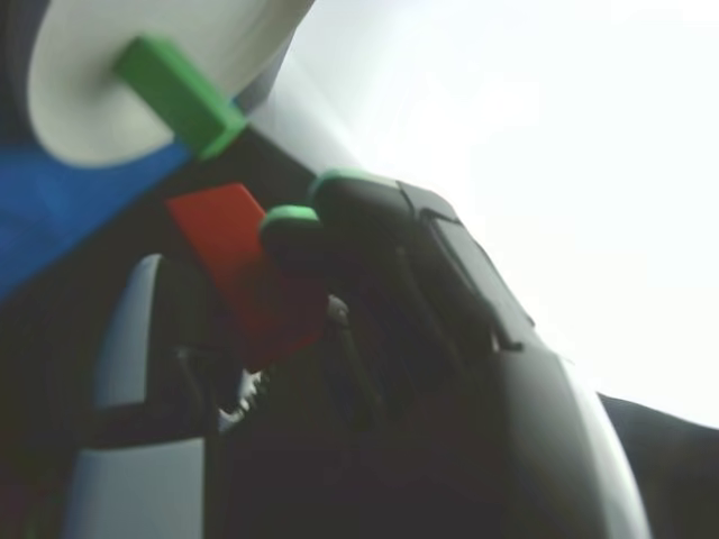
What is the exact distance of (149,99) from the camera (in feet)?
0.650

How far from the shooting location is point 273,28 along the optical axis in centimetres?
26.0

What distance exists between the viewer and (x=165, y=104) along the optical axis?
0.198 meters

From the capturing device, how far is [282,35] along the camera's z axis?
26.3 centimetres

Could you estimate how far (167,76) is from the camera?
19.1cm

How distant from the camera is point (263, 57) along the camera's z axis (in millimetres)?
271
